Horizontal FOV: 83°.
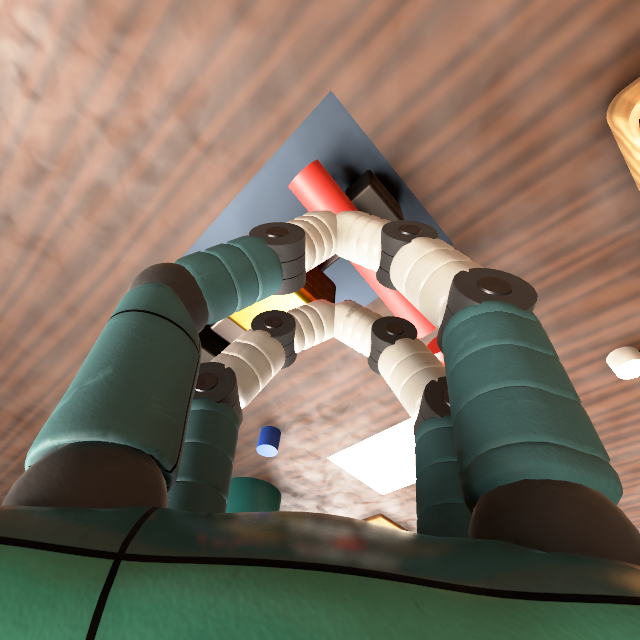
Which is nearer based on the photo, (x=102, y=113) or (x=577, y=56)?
(x=577, y=56)

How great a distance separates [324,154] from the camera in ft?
0.693

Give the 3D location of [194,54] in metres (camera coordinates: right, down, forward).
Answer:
(-0.065, -0.138, 0.187)

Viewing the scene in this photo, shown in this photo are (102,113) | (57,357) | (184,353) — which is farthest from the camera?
(57,357)

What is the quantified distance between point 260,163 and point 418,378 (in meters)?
0.170

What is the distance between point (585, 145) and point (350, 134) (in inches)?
5.11

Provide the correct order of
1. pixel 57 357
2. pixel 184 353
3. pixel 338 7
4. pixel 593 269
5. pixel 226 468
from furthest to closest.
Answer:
1. pixel 57 357
2. pixel 593 269
3. pixel 338 7
4. pixel 226 468
5. pixel 184 353

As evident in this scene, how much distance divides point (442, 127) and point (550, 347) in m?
0.177

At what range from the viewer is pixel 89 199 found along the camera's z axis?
239 millimetres

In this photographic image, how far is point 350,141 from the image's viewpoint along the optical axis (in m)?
0.206

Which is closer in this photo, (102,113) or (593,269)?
(102,113)

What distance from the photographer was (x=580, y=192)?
0.699 feet

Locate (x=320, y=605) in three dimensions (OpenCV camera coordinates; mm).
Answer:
(0, 22, 27)

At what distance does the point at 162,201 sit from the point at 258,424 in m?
0.236

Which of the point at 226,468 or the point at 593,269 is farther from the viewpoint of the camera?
the point at 593,269

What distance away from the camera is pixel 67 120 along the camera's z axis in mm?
211

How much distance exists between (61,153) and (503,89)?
0.258m

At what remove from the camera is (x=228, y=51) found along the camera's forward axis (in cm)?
18.5

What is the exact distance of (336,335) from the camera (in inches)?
5.47

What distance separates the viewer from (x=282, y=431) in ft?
1.241

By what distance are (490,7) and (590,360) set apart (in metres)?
0.257

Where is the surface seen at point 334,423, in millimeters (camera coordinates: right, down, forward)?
(15, 105, 363)

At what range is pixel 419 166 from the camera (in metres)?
0.211
